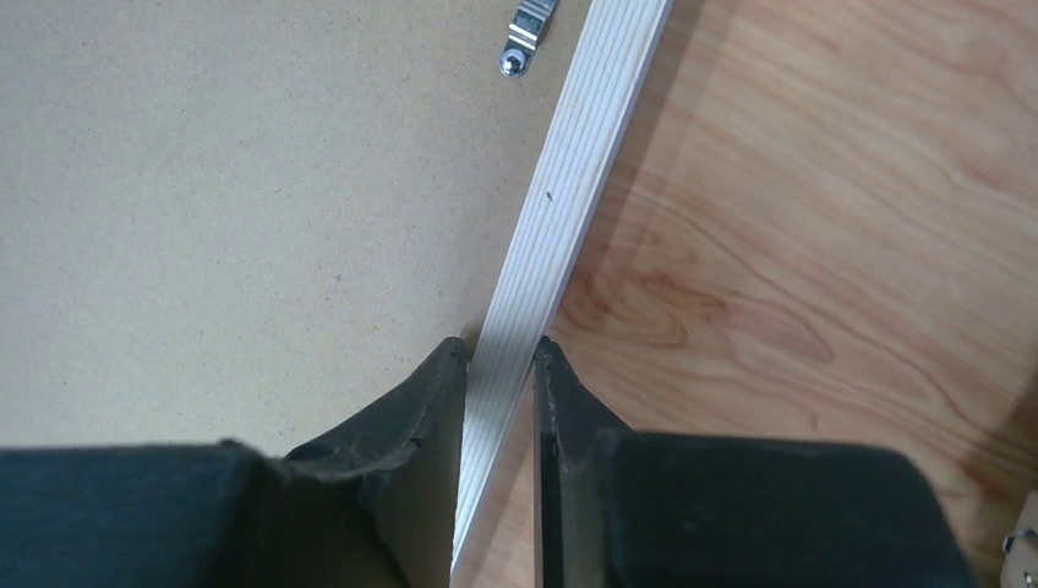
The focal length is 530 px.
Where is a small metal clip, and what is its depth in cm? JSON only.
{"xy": [528, 27], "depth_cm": 13.3}
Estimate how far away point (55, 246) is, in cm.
19.2
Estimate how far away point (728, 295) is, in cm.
14.1
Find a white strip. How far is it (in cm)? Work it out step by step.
Location: (509, 339)
Opposite edges: (505, 260), (564, 282)
Size in pixels = √((564 − 505)² + (282 − 260)²) = 63 px
True size ≈ 1.8 cm
Distance from the camera = focal length × true size ÷ size in pixels = 530 × 1.8 ÷ 63 = 15.1 cm
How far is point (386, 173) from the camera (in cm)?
15.3
